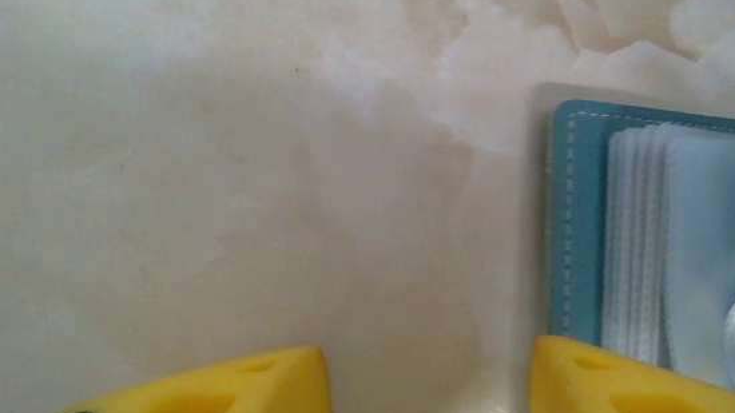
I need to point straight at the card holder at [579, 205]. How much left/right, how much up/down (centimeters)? 3.1 centimeters right and 1.9 centimeters up to line up with the card holder at [579, 205].
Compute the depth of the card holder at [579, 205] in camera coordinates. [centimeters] Somewhere near 10.5 centimeters.
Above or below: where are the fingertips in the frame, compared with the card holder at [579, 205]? In the frame, the fingertips are below the card holder at [579, 205].
